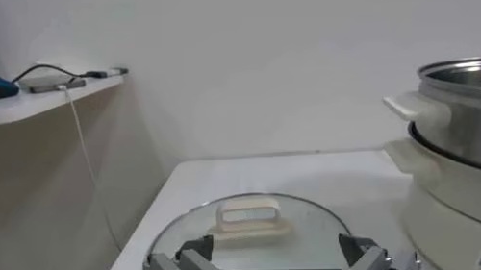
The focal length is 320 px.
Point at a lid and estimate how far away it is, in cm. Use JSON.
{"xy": [275, 233], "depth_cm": 42.4}
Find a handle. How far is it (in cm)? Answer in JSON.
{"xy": [415, 107], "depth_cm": 33.0}
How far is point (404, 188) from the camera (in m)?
0.56
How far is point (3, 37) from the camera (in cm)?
67.5
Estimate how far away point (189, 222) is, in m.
0.51
